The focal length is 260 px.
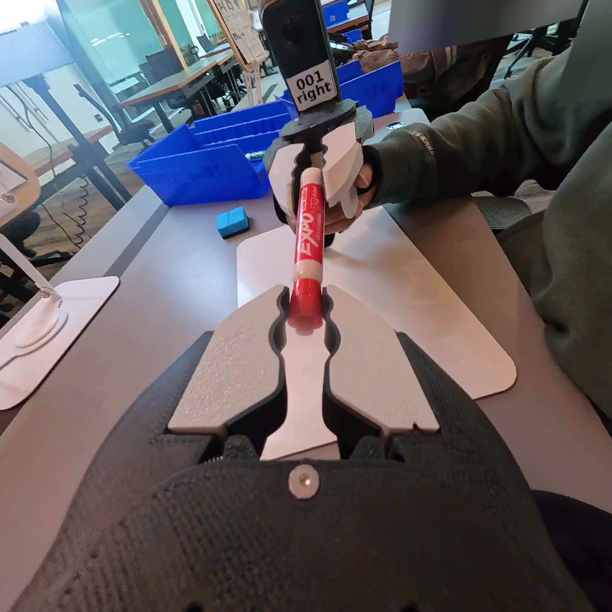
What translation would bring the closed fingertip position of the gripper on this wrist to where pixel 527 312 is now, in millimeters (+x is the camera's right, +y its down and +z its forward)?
(196, 15, 82)

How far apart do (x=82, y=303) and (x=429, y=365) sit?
526 mm

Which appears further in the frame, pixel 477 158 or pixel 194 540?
pixel 477 158

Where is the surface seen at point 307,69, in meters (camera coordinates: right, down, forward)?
(0.001, -0.202, 0.219)

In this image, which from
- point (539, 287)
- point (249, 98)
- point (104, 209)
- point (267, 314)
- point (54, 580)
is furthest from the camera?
point (104, 209)

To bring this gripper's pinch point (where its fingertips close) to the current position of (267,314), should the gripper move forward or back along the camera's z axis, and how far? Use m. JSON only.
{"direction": "back", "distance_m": 0.041}

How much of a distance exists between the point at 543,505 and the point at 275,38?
1.174 ft

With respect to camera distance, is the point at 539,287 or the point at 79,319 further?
the point at 79,319

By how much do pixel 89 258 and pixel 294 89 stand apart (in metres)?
0.538

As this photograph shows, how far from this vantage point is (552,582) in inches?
1.64

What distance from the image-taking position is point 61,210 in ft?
10.934

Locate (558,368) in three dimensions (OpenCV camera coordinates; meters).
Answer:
(0.191, 0.047, 0.194)

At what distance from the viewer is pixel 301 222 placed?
0.156 m

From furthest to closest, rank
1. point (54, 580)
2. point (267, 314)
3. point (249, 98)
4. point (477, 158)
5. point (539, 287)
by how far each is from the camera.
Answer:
1. point (249, 98)
2. point (477, 158)
3. point (539, 287)
4. point (267, 314)
5. point (54, 580)

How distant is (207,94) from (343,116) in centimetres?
437.8

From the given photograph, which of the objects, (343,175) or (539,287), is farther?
(539,287)

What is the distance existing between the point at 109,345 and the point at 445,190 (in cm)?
48.8

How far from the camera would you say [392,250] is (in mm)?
317

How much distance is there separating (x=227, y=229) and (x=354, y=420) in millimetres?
419

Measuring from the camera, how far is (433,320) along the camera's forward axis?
0.801 ft

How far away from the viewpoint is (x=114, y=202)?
7.190ft

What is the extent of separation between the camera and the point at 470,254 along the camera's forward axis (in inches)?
11.15

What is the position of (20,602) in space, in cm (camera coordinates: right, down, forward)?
(-4.4, 4.6, 3.9)

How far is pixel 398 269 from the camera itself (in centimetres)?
29.5

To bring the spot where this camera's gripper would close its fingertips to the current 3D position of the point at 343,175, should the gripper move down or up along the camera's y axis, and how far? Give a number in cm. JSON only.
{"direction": "up", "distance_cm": 7.7}

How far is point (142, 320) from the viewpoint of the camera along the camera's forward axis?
0.358 meters

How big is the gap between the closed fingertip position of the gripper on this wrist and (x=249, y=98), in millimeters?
1196
